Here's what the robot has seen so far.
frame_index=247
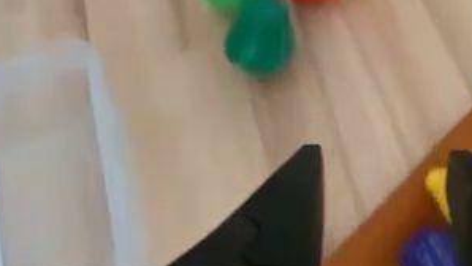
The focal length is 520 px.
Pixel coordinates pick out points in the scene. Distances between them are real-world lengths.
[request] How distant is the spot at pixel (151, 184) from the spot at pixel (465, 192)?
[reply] 30 cm
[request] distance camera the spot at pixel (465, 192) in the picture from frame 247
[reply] 9 cm
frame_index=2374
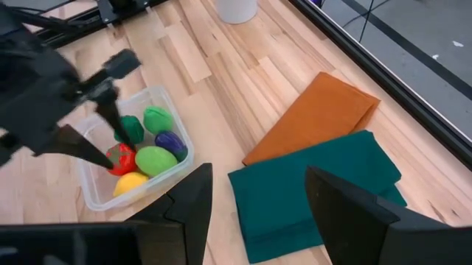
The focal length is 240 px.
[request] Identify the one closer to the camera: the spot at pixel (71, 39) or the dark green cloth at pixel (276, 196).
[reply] the dark green cloth at pixel (276, 196)
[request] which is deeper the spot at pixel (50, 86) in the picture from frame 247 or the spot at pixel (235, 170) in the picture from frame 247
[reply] the spot at pixel (50, 86) in the picture from frame 247
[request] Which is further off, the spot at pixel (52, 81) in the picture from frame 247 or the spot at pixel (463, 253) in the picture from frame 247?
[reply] the spot at pixel (52, 81) in the picture from frame 247
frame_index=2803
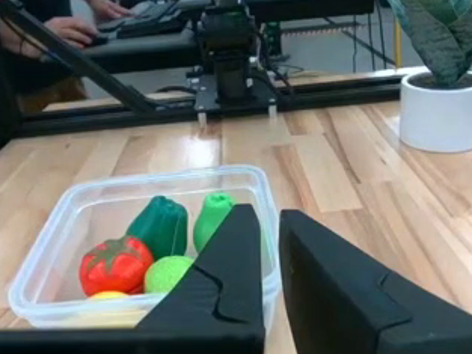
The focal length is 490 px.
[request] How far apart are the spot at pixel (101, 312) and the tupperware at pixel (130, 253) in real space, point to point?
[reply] 8 cm
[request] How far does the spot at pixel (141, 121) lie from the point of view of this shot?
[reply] 76 cm
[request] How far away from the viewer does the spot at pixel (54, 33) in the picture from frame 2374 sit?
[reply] 61 cm
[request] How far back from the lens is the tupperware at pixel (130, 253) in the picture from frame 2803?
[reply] 35 cm
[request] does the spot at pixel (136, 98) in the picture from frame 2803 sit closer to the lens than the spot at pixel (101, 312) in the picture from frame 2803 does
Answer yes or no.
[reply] no
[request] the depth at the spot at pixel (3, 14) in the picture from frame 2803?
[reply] 68 cm
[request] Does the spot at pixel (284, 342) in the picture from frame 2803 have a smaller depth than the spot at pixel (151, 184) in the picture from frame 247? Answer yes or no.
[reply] yes
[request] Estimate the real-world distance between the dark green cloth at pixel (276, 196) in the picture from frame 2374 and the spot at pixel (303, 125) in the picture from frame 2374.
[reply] 13 cm
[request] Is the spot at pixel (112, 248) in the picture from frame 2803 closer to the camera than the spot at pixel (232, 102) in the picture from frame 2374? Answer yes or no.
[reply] yes
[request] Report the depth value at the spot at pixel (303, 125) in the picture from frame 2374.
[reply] 41 cm
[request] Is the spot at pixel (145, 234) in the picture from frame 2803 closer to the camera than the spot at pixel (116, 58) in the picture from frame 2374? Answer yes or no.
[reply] no
